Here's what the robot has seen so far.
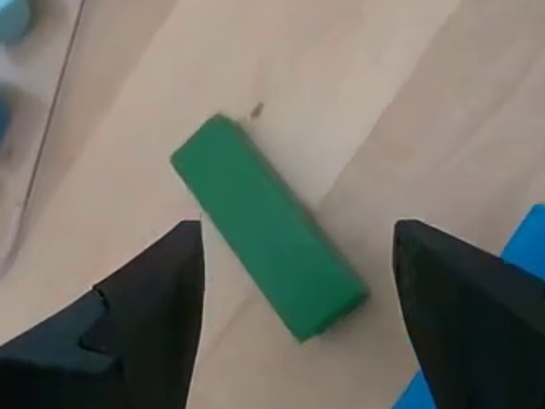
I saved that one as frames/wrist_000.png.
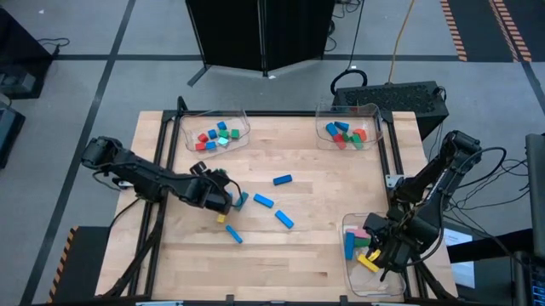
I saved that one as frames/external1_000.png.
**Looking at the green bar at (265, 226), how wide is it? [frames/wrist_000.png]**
Approx. 2.7 centimetres

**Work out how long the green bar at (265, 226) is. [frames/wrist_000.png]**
Approx. 7.6 centimetres

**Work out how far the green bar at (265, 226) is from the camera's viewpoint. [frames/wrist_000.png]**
Approx. 17.0 centimetres

